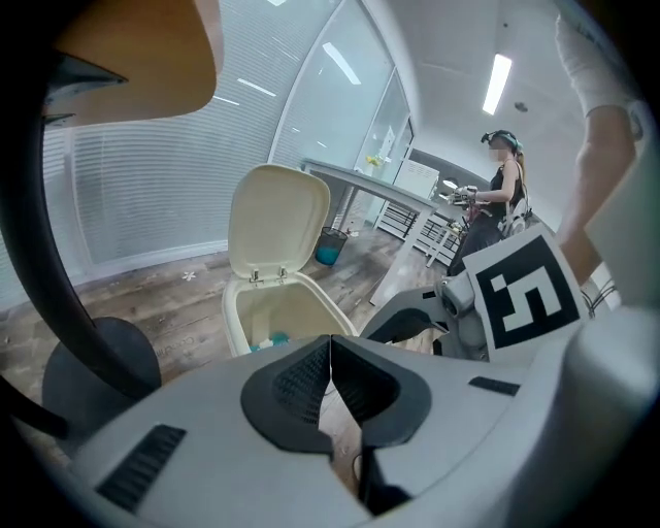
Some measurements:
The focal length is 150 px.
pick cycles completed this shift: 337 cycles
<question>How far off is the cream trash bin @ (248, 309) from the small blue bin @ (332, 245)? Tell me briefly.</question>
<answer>That's roughly 101.4 centimeters.</answer>
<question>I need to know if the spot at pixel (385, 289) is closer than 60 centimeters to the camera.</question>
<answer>No</answer>
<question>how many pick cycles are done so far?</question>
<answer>337 cycles</answer>
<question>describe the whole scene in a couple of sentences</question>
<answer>The camera looks over a grey gripper with black jaws toward a cream bin with its lid up, on a wood-look floor. Behind it are a long table, a small dark bin, and frosted or blind-covered glass walls. A person in a dark sleeveless top and headgear stands on the right, near a black and white marker panel.</answer>
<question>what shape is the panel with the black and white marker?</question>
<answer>Roughly square</answer>
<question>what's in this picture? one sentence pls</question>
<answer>A fisheye wrist view of a gripper in front of an open cream bin, with a person standing by a long table in the background.</answer>
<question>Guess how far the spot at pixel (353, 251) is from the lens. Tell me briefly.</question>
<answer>It's about 182.7 centimeters away.</answer>
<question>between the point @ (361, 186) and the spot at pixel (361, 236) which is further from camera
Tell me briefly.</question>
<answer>The spot at pixel (361, 236) sits farther back.</answer>
